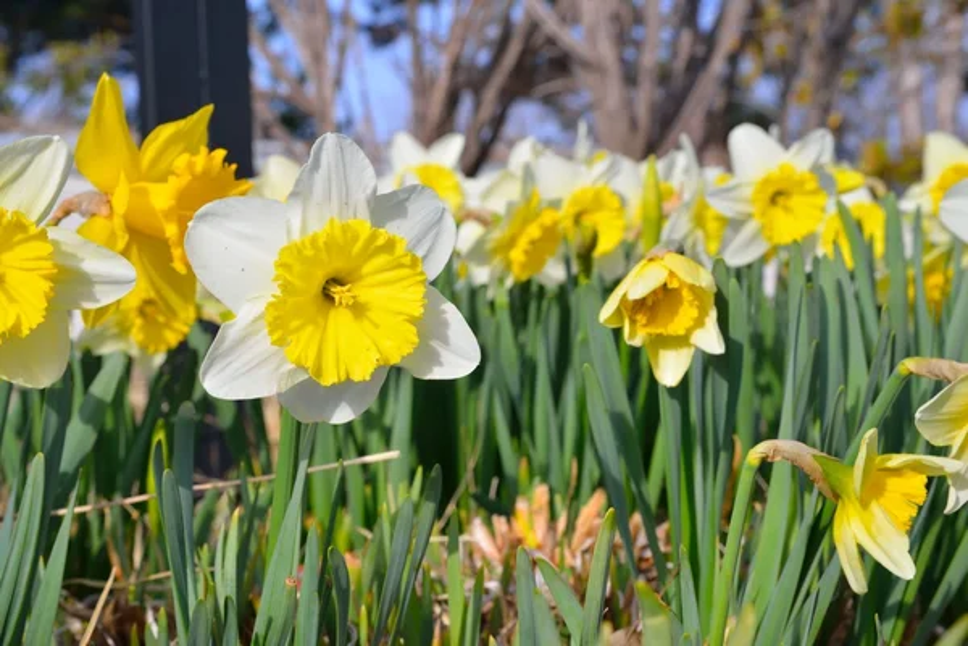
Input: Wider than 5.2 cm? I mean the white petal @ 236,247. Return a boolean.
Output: false
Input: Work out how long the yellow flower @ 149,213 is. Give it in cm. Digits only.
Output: 10
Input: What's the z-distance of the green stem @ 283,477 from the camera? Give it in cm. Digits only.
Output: 54
